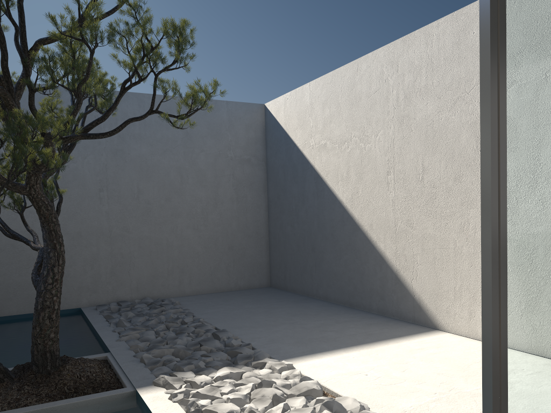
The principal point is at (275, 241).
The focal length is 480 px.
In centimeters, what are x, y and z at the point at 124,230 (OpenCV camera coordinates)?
(-198, -13, 623)

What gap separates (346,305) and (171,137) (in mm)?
3244

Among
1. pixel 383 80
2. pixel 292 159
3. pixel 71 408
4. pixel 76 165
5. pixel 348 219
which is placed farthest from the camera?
pixel 292 159

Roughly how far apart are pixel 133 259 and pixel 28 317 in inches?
55.2

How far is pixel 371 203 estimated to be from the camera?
16.7ft

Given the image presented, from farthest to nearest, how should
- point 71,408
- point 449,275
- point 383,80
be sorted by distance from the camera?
point 383,80, point 449,275, point 71,408

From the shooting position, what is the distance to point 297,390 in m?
2.90

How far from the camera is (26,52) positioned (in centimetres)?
279

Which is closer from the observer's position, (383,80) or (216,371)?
(216,371)

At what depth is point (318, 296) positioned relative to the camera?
6086 millimetres

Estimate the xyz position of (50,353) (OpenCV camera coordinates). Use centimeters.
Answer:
(-148, 74, 313)

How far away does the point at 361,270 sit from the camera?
5.30 m

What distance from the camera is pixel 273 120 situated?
690 centimetres

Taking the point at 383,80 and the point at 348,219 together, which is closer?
the point at 383,80

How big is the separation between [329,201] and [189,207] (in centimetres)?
205

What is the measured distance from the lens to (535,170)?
90 centimetres

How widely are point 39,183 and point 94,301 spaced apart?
3.27 metres

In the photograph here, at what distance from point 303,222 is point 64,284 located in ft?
10.2

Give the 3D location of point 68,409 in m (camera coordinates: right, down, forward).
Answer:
(-1.26, 1.03, 2.90)

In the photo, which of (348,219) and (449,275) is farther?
(348,219)

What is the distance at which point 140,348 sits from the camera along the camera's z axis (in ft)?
13.1

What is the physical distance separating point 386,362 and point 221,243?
12.7 ft

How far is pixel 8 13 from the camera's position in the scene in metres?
2.54
